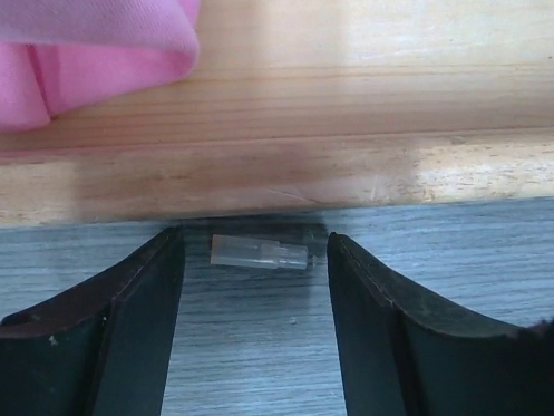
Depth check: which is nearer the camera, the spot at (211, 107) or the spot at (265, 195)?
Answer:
the spot at (265, 195)
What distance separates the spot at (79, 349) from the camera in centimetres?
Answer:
roughly 6.4 cm
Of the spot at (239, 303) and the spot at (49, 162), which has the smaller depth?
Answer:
the spot at (49, 162)
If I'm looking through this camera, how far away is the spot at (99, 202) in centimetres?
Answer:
roughly 9.6 cm
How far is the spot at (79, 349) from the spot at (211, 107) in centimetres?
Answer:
roughly 9.2 cm
